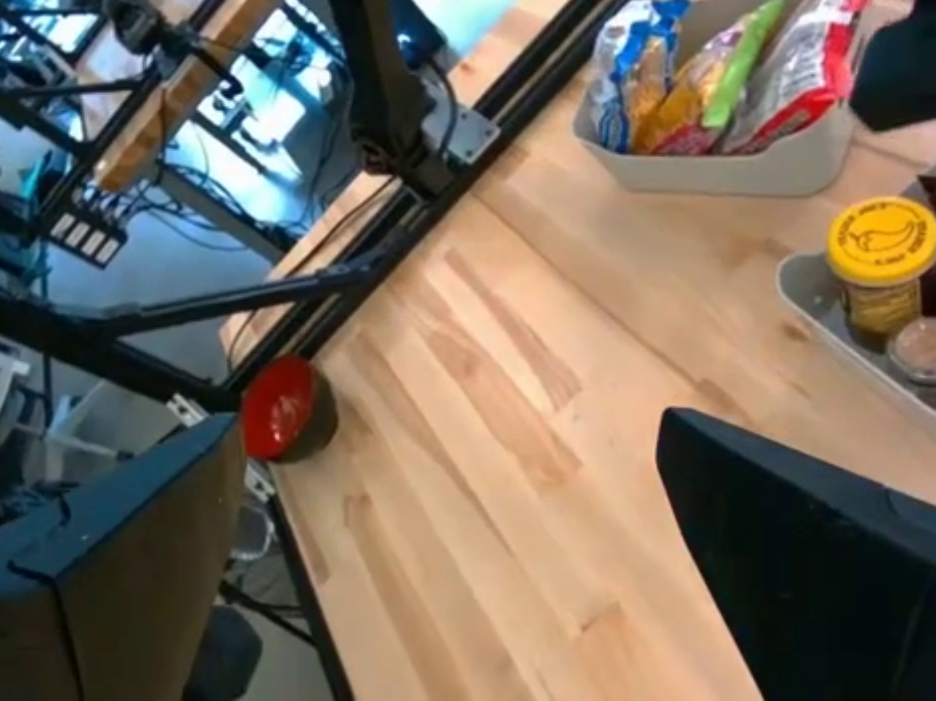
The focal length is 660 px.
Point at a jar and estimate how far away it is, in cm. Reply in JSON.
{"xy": [886, 231], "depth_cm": 33.8}
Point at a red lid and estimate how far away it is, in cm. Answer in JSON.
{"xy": [276, 412], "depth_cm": 69.8}
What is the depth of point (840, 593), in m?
0.069
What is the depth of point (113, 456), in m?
2.580
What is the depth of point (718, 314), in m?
0.491
